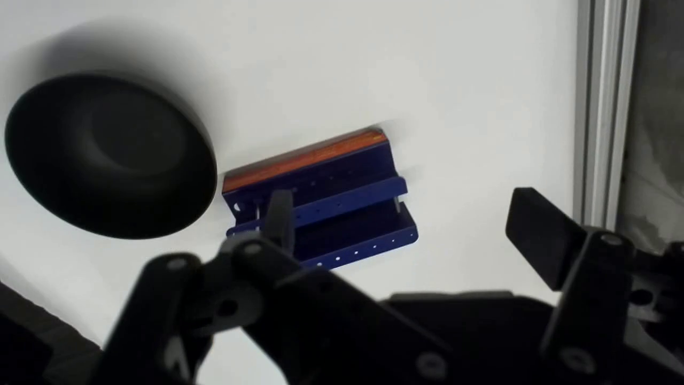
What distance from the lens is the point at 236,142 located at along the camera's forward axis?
17.32 inches

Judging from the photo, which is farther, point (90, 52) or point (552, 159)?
point (552, 159)

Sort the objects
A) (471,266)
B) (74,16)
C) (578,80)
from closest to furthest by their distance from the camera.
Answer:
(74,16)
(578,80)
(471,266)

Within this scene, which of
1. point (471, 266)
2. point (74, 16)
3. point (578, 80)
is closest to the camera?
point (74, 16)

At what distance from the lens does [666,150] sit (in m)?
0.447

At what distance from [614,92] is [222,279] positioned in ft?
1.665

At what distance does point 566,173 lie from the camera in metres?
0.533

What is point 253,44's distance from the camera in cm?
38.9

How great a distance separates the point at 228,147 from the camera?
44.2cm

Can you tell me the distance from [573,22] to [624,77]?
87mm

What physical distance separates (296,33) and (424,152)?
204 mm

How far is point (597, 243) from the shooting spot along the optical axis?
0.109m

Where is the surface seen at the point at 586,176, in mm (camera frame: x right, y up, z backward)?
(321, 24, -520)

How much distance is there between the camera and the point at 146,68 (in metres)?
0.384

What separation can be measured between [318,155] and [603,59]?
325 mm

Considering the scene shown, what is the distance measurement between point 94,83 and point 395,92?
0.963 ft

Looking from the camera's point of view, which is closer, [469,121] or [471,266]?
[469,121]

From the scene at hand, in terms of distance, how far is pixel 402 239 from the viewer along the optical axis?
44.4 centimetres

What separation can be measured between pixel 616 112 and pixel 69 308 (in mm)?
741

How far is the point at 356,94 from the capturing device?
16.97 inches

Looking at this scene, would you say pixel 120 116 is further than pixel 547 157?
No

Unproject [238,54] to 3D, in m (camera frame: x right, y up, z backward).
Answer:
(-0.105, 0.140, -0.392)

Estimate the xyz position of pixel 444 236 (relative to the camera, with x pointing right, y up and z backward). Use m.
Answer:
(0.144, -0.060, -0.563)
